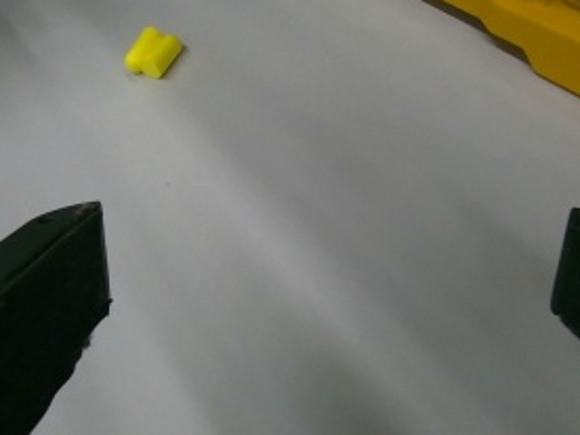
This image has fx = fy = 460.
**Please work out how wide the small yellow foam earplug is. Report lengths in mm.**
20

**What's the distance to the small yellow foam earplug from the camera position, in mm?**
226

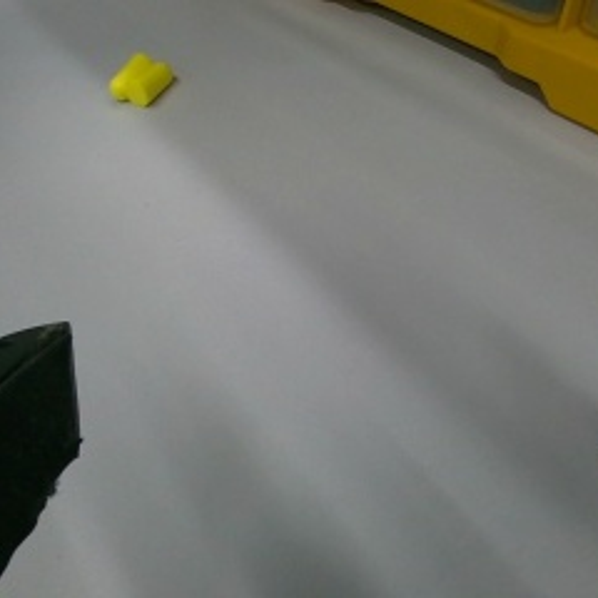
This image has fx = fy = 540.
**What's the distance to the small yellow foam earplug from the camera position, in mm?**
245

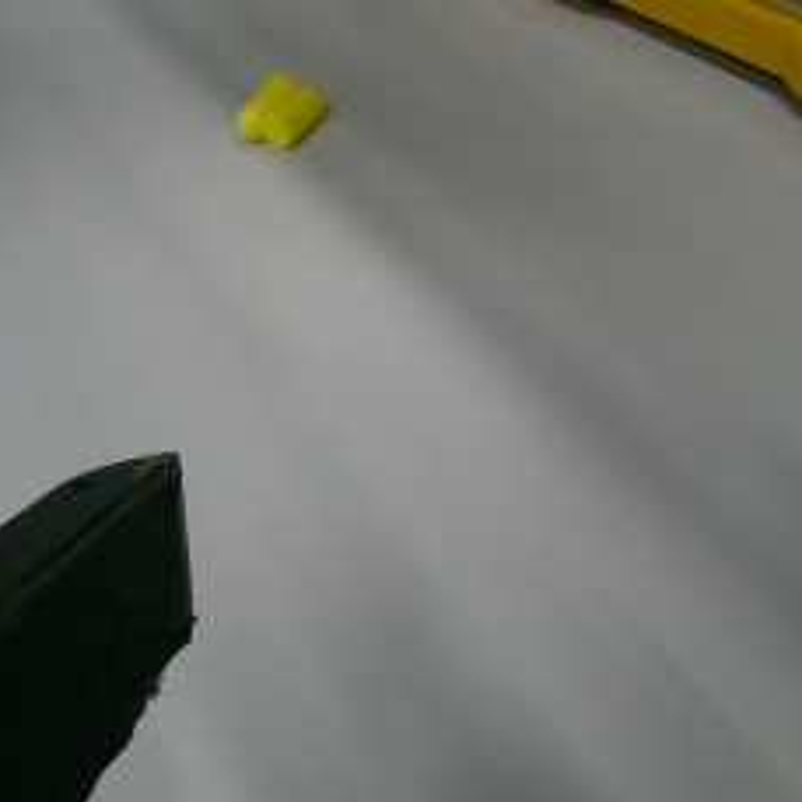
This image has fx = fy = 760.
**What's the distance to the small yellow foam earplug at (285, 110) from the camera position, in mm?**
245

